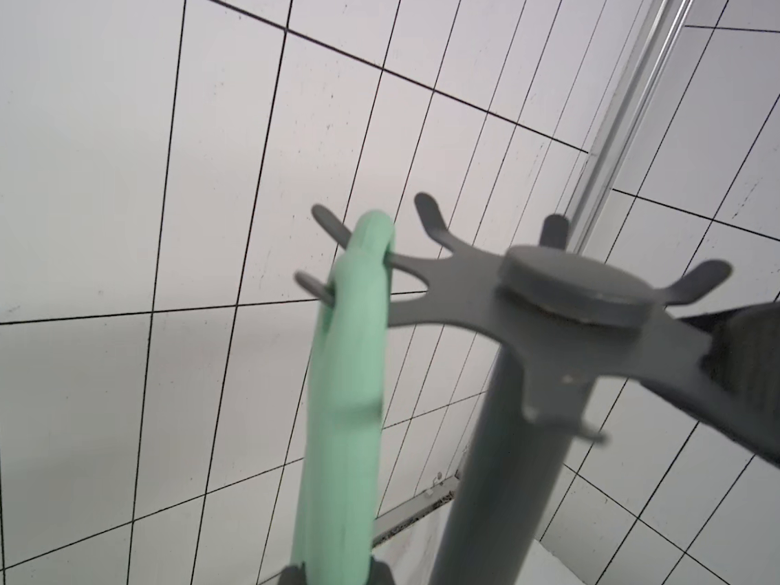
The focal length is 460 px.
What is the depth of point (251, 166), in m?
0.285
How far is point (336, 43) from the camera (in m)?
0.282
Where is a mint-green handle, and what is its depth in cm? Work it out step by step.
Pixel: (333, 564)
Edges: (302, 467), (377, 474)
Span in the image = sqrt((377 - 302)**2 + (474 - 467)**2) = 75 px
Physical span ~ 1.3 cm
Depth = focal length * physical span / span in the image = 460 * 1.3 / 75 = 8.0 cm
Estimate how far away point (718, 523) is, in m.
0.492
